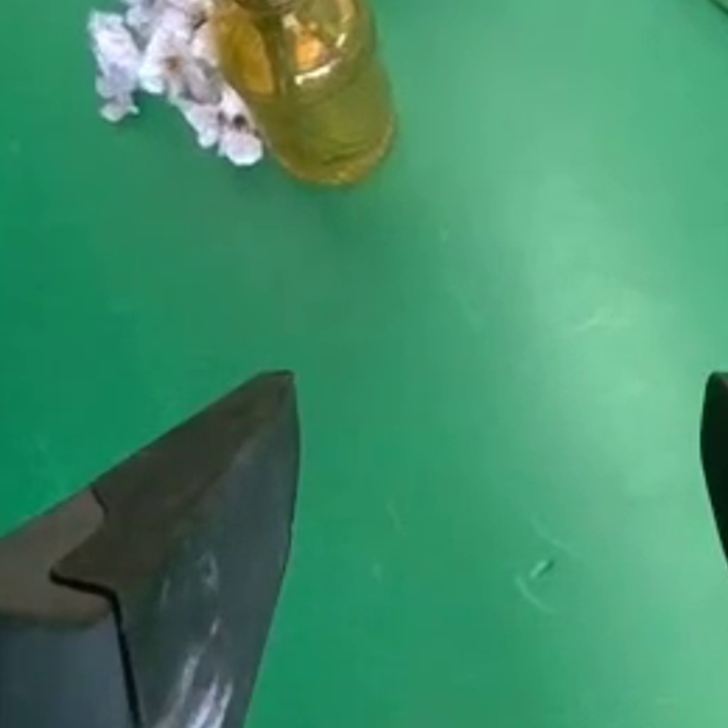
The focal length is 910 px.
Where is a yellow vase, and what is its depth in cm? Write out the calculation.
Position in the image: (301, 77)
Edge pixels: (229, 81), (375, 43)
Apparent size = sqrt((375 - 229)^2 + (81 - 43)^2) = 151 px
Real size: about 6.0 cm
Distance = focal length * real size / apparent size = 910 * 6.0 / 151 = 36.2 cm
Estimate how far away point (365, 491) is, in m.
0.384
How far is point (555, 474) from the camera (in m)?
0.378
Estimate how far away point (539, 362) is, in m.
0.393
